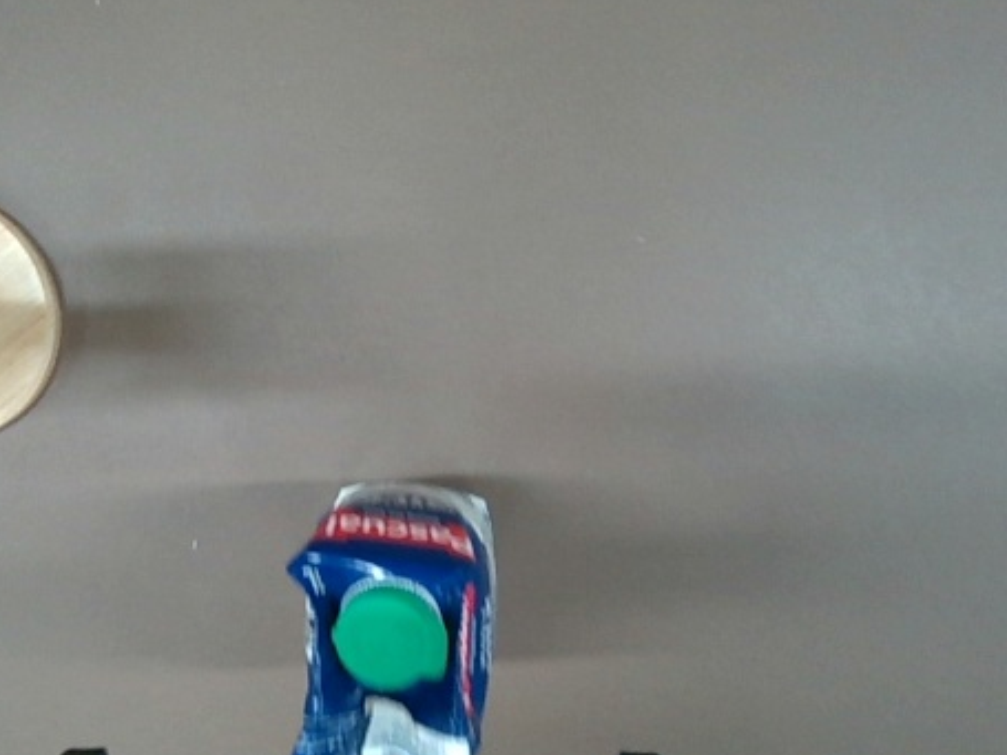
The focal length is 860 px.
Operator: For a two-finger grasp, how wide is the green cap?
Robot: around 0.033 meters
